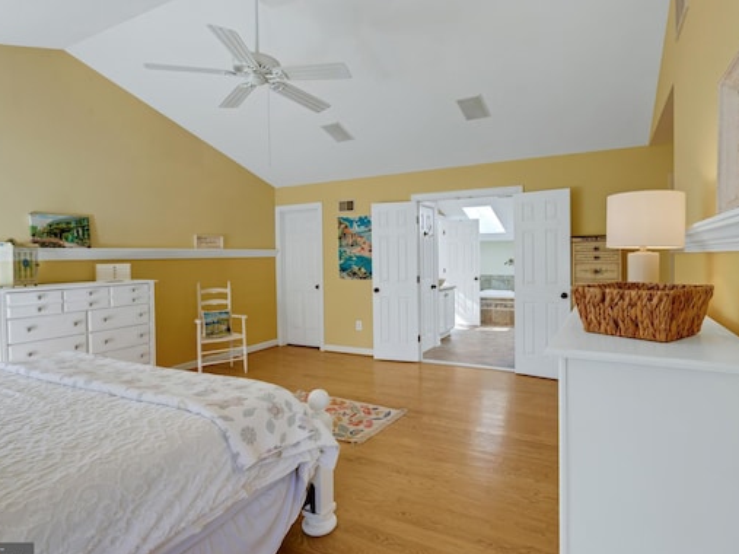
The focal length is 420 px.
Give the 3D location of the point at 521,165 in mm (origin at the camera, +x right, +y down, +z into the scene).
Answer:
(1686, -1239, 4533)

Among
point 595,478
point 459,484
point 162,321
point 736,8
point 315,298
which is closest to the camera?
point 595,478

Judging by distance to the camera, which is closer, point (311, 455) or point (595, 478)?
point (595, 478)

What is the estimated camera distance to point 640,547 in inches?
32.9

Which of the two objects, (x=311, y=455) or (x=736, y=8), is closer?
(x=736, y=8)

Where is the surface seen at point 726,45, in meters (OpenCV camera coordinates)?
(1.12, -0.72, 1.22)

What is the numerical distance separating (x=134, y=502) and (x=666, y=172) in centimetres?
469

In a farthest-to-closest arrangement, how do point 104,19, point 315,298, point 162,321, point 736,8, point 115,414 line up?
point 315,298 > point 162,321 > point 104,19 > point 115,414 > point 736,8

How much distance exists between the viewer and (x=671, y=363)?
79 cm

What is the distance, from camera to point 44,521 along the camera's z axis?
113 centimetres

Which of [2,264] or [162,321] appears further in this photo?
[162,321]

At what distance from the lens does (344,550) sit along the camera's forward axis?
77.6 inches

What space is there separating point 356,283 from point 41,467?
4.47 metres

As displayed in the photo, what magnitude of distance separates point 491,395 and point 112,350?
136 inches

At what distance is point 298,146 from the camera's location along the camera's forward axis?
502 cm

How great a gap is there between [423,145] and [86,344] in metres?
3.69

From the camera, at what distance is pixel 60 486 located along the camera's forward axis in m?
1.21

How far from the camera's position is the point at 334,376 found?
15.4ft

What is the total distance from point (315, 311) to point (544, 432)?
375cm

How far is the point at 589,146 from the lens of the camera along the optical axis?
4.10 metres

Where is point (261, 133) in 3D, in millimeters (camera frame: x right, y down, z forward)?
(-1212, -1638, 4855)

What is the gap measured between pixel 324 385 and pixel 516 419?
1.94 meters

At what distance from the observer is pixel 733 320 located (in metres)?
1.15
